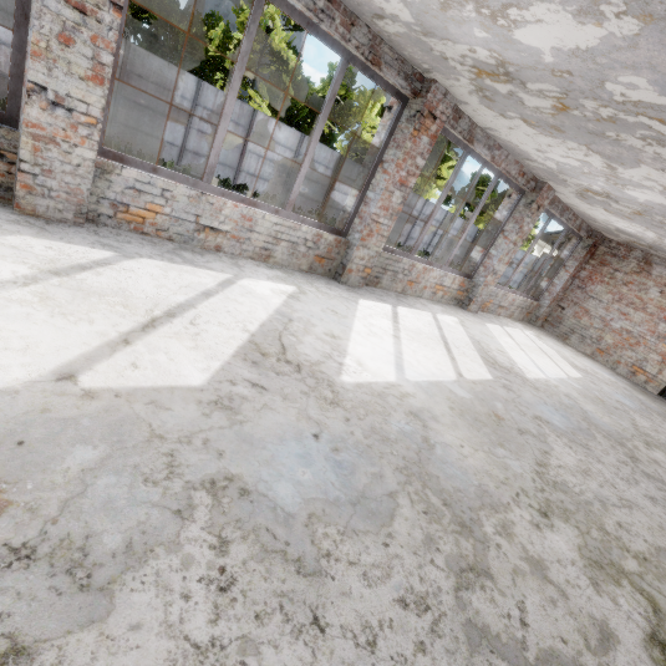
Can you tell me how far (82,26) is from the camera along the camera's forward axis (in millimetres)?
3420

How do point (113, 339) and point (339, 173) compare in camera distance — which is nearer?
point (113, 339)

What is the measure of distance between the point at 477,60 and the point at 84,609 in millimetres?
5716

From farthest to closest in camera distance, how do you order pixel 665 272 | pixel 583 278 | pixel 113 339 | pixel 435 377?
pixel 583 278
pixel 665 272
pixel 435 377
pixel 113 339

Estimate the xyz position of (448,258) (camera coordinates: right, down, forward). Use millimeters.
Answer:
(2530, -1618, 9032)

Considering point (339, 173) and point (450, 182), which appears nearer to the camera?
point (450, 182)

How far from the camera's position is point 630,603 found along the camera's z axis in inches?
103

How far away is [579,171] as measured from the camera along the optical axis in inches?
277

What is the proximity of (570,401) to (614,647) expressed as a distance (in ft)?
16.5

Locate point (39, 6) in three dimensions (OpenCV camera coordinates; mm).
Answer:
(-2359, -2600, 3209)

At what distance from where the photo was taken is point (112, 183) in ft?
14.1

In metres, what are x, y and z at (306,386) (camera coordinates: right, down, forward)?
(-0.22, 0.45, 3.27)

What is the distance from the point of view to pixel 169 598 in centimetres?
141

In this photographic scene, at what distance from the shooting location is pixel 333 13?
4.78 m

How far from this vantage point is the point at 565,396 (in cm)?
677

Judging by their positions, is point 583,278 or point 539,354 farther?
point 583,278

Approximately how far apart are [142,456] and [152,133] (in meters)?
19.0

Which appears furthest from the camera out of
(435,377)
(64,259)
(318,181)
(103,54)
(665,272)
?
(318,181)

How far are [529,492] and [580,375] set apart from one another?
691cm

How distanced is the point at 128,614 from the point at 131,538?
0.29 meters

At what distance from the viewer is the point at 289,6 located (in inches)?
180

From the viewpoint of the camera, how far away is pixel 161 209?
4.75 m

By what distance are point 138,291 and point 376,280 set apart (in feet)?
16.6
